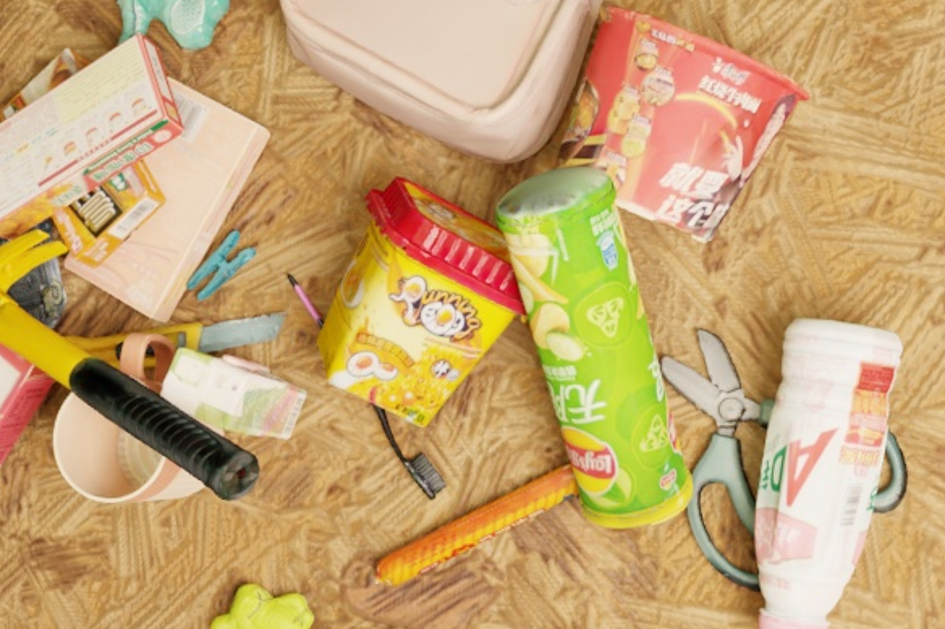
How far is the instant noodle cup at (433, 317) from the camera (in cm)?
95.4
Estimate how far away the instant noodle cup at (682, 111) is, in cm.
91.7
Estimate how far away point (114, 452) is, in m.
0.967
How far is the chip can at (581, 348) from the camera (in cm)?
89.3
